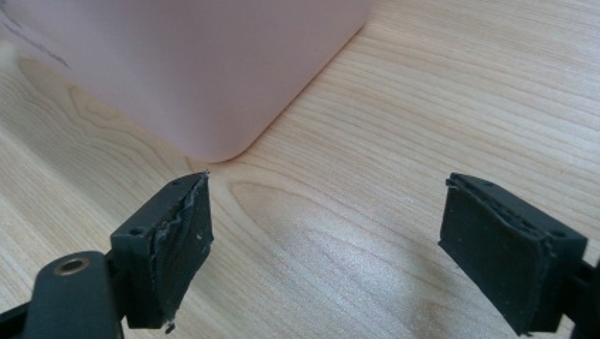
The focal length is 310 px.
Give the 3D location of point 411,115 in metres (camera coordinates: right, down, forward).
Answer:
(0.054, -0.026, 0.149)

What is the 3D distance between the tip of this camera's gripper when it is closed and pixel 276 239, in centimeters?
2.9

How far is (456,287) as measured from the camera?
10.7 cm

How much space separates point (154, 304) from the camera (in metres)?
0.064

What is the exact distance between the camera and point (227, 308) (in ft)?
0.358

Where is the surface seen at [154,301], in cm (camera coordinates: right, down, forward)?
(-3.0, 2.8, 6.3)

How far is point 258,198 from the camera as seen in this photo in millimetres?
132

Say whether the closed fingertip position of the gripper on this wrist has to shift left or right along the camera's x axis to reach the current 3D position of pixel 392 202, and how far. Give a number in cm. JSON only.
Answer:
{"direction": "right", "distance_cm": 2.9}

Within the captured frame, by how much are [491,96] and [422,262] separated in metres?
0.094

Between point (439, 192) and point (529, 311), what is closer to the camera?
point (529, 311)

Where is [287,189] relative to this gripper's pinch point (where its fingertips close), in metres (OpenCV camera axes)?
(-0.014, 0.002, 0.020)

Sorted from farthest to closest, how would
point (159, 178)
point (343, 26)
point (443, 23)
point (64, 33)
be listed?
point (443, 23) → point (343, 26) → point (159, 178) → point (64, 33)

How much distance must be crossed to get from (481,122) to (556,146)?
31 mm

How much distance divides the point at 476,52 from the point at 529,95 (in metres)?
0.037

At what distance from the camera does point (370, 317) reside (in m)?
0.104

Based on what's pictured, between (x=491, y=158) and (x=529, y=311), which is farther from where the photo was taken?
(x=491, y=158)

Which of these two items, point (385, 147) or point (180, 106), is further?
point (385, 147)

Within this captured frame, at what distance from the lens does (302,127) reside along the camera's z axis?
0.494 feet

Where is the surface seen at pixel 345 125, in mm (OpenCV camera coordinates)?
(22, -21, 149)

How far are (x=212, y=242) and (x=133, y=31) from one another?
3.07 inches

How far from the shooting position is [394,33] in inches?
7.20

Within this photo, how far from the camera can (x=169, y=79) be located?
0.104m

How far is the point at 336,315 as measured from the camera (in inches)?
4.15

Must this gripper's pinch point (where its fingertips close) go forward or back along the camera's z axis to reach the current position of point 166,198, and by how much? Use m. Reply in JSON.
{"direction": "back", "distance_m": 0.036}

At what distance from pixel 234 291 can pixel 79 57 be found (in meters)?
0.113

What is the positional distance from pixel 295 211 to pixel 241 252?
1.05 inches

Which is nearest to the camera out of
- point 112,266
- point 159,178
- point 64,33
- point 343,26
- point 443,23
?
point 112,266
